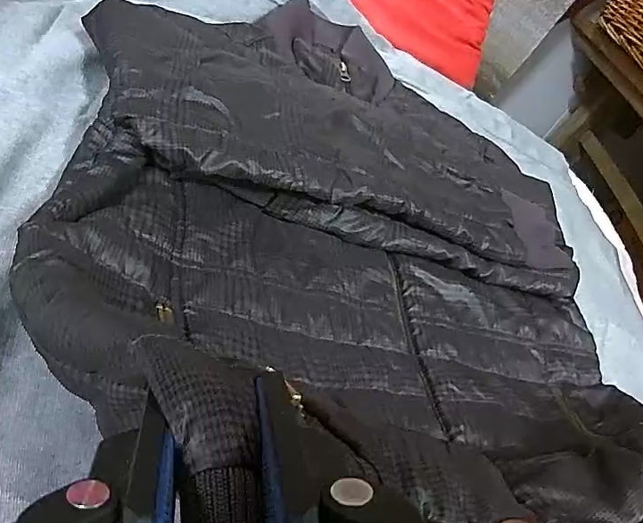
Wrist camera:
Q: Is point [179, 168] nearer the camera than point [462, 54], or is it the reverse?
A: point [179, 168]
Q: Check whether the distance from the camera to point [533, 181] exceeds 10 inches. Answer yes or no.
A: yes
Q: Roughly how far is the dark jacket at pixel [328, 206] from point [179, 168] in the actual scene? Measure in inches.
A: 4.2 inches
